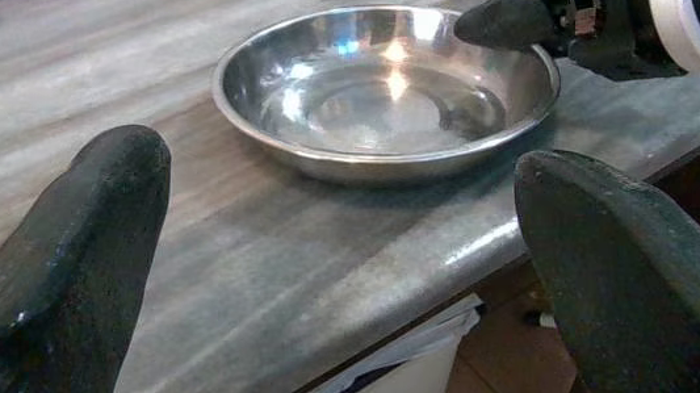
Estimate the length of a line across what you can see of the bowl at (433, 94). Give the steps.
Physical span ≈ 13.9 cm
Opposite edges: (212, 94), (558, 94)
Apparent span = 558 − 212 = 346 px
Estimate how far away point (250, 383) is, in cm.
15.2
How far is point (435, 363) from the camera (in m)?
0.732
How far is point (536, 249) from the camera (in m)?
0.093
